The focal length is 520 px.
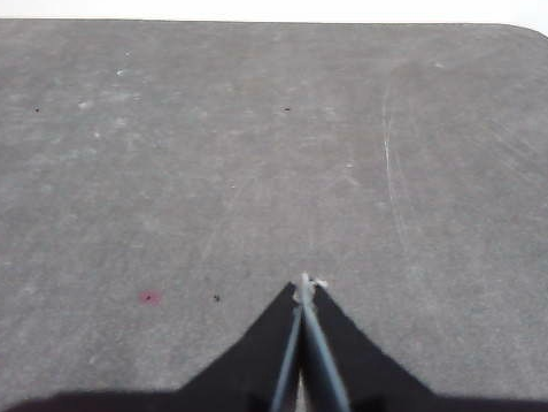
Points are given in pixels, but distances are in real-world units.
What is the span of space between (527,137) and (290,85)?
0.24 meters

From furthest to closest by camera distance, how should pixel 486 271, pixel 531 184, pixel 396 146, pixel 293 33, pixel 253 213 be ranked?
pixel 293 33, pixel 396 146, pixel 531 184, pixel 253 213, pixel 486 271

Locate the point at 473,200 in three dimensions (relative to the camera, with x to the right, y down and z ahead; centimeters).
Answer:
(14.8, -0.4, 37.6)

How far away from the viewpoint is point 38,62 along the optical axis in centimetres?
58.0

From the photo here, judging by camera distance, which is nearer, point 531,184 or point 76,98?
point 531,184

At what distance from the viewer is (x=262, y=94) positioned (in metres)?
0.52

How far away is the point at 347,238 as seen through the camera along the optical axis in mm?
340

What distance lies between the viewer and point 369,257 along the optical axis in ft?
1.06

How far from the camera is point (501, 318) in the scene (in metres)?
0.28

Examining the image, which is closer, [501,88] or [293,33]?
[501,88]

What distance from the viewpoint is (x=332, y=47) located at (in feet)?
2.13

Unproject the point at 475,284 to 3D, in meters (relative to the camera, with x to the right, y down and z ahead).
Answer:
(0.121, 0.047, 0.305)

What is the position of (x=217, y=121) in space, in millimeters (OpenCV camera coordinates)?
(-51, -77, 475)

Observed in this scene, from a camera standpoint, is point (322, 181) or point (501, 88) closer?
point (322, 181)

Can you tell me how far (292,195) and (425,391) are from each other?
0.30 metres

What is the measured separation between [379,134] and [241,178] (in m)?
0.14

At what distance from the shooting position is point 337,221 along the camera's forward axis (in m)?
0.35

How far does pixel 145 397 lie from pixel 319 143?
1.300 ft

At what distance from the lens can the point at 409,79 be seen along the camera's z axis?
1.857ft

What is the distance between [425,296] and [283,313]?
0.686 feet

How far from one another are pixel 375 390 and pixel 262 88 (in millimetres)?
486

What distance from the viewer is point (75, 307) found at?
289mm

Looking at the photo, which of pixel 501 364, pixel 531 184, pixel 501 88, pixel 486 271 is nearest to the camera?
pixel 501 364
